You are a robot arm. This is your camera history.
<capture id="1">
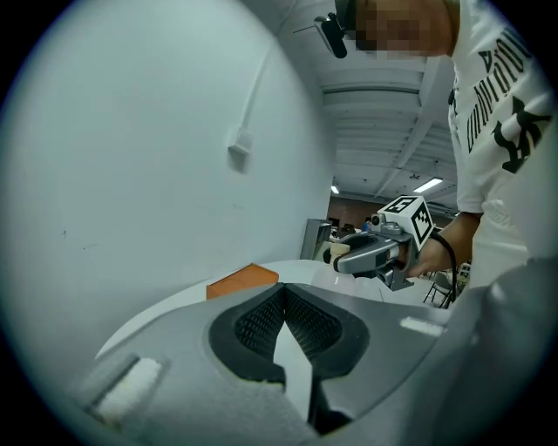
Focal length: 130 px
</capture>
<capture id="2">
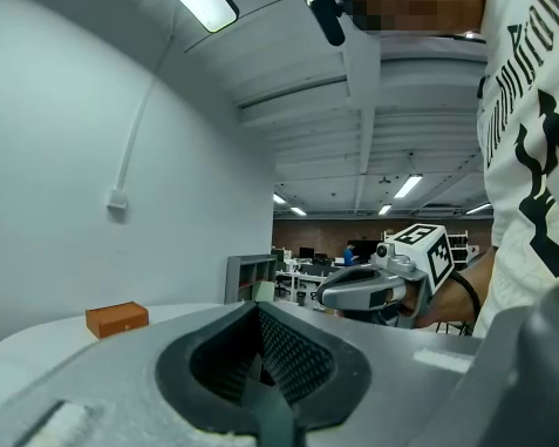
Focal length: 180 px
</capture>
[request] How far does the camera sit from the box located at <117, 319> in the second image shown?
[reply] ~49.5 centimetres
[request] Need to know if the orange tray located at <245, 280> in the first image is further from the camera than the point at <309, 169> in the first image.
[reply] No
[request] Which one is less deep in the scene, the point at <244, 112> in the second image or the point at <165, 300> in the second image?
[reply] The point at <165, 300> in the second image
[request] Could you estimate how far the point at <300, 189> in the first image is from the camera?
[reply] ~110.3 centimetres
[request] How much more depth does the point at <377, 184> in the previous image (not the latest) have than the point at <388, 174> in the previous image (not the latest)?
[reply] ~96.0 centimetres
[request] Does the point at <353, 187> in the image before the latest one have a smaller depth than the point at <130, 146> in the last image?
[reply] No
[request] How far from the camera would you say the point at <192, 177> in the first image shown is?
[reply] ~37.3 centimetres
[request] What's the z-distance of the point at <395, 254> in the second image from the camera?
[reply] ~24.8 centimetres
